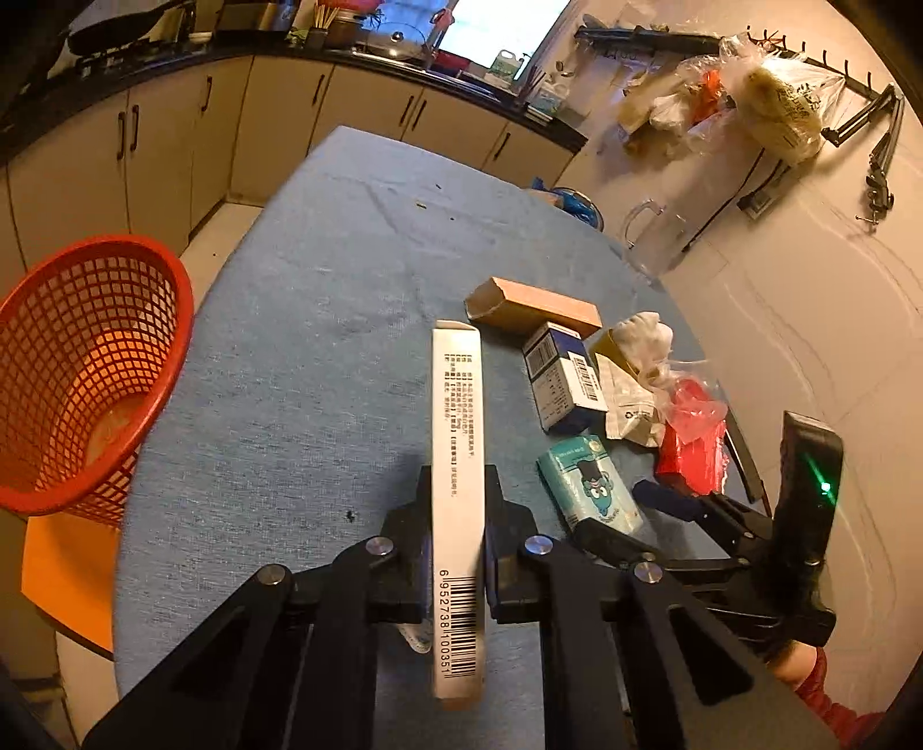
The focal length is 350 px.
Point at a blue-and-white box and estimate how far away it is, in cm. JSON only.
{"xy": [562, 376], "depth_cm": 22.7}
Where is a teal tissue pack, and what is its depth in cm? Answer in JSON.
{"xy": [578, 469], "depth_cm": 20.2}
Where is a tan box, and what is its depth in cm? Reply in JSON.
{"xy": [501, 303], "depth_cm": 23.8}
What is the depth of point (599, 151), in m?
1.09
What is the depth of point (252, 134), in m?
1.00
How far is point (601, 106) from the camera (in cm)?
106.9
